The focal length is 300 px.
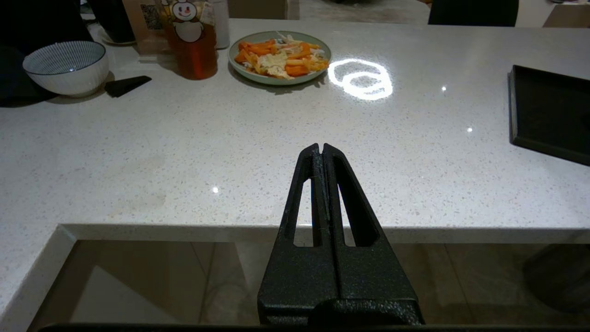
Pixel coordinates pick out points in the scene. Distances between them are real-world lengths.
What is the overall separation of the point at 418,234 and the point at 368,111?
8.97 inches

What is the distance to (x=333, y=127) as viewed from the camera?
18.22 inches

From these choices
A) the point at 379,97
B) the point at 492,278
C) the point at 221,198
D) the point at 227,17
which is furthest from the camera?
the point at 492,278

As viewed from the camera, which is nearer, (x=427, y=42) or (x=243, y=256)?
(x=427, y=42)

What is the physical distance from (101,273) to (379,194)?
0.416m

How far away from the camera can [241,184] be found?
377 millimetres

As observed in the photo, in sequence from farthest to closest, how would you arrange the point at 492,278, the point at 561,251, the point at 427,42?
the point at 492,278
the point at 561,251
the point at 427,42

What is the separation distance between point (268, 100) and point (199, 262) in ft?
2.278

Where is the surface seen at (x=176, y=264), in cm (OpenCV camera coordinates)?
(-30.3, 23.4, 75.9)

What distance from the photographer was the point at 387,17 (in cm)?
309.6

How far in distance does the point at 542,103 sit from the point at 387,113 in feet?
0.956

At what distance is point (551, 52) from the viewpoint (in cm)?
68.1

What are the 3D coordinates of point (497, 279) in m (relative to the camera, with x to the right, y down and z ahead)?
(0.824, 0.436, 1.211)

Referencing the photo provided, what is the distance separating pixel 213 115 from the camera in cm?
47.3

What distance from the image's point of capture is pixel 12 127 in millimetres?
441

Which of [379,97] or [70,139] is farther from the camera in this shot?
[379,97]

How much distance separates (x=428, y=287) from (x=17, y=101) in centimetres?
133.6

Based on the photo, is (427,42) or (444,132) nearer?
(444,132)

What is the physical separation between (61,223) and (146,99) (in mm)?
242

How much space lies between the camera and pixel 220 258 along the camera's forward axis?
4.063 feet

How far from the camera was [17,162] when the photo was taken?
39.4cm

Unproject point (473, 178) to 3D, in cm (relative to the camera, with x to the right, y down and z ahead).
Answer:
(23.8, 0.8, 39.8)

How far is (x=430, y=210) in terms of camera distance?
1.174ft
